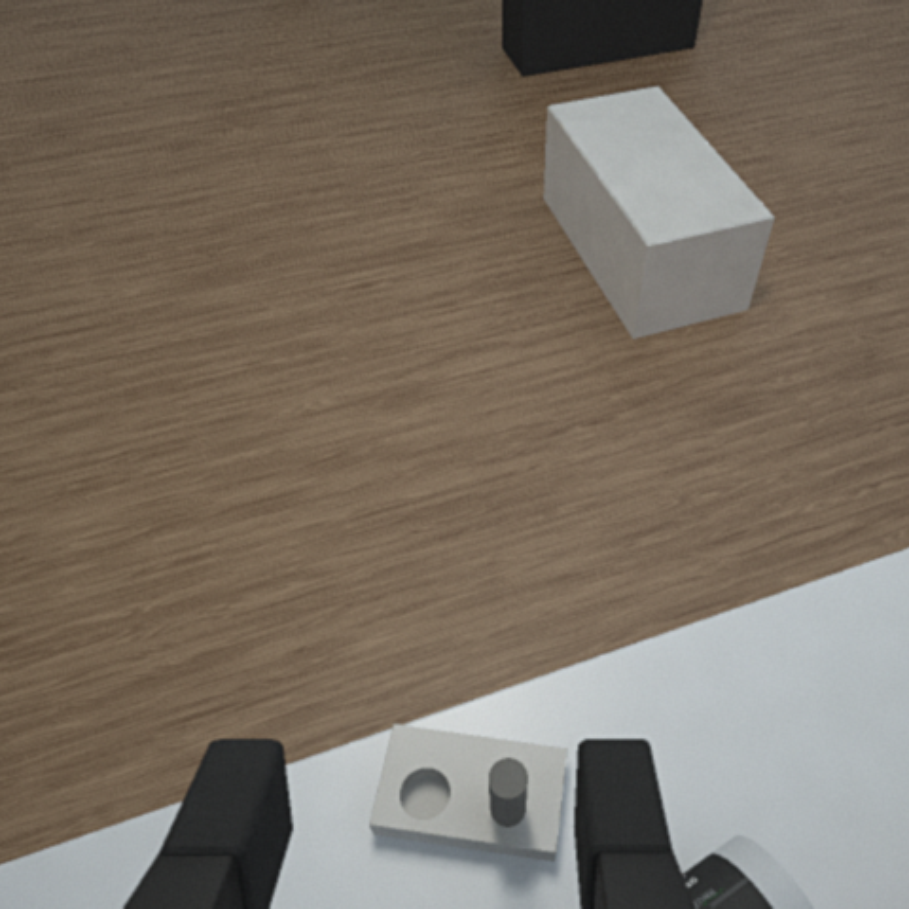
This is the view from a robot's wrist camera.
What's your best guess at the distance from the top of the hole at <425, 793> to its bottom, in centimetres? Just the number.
1.3
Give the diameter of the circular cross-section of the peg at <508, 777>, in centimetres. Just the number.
1.8
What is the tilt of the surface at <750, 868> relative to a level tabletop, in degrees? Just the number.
32
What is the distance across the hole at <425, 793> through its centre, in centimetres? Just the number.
2.6
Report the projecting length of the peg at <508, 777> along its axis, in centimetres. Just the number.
4.6
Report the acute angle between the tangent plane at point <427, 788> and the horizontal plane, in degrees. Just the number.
1
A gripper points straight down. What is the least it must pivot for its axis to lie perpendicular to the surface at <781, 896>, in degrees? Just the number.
4
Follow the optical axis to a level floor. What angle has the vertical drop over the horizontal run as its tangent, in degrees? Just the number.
51
